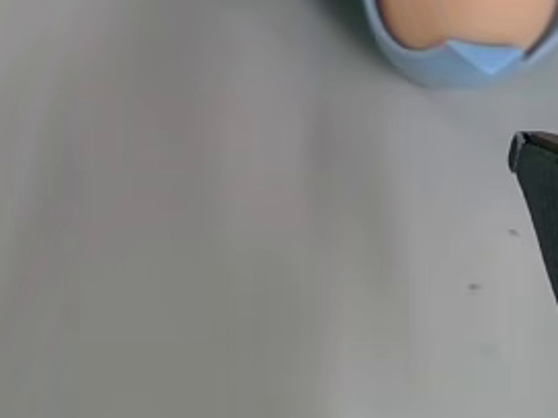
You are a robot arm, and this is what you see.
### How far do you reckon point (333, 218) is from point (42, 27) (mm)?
~94 mm

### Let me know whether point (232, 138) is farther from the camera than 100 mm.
yes

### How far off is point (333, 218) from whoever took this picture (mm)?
~184 mm

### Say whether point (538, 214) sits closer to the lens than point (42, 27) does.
yes

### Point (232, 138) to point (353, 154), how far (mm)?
~29 mm

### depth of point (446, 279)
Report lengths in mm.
~178 mm

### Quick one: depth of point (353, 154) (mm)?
~196 mm

